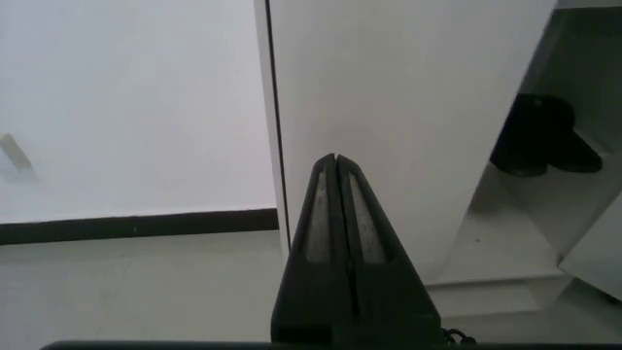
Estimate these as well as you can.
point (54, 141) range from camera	57.3 centimetres.
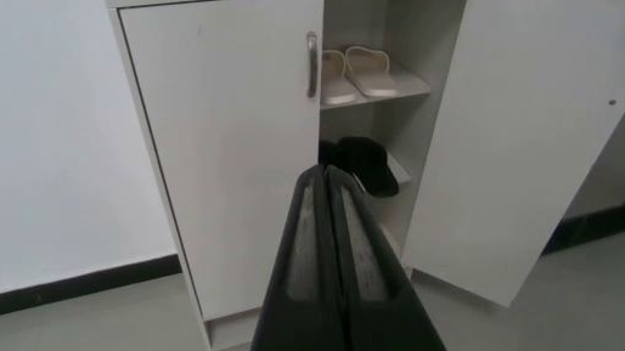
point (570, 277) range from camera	103.8 centimetres.
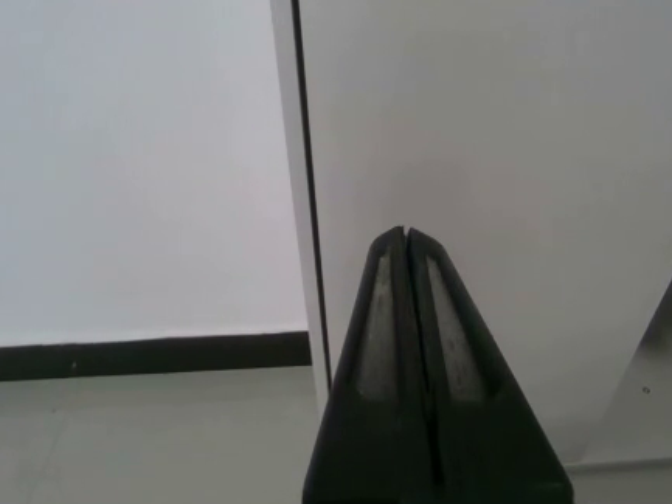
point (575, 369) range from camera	35.5 centimetres.
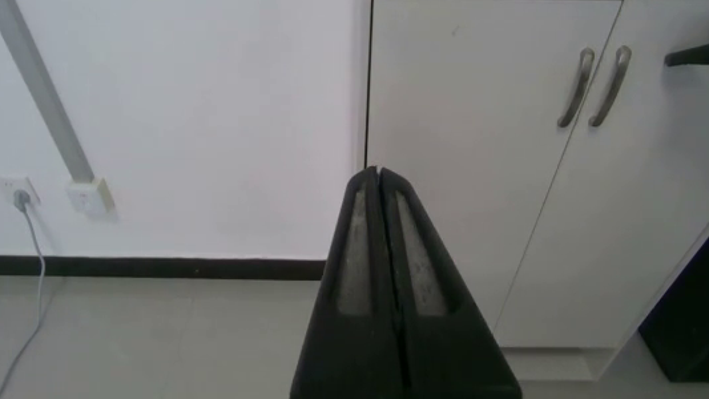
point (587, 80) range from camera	43.7 centimetres.
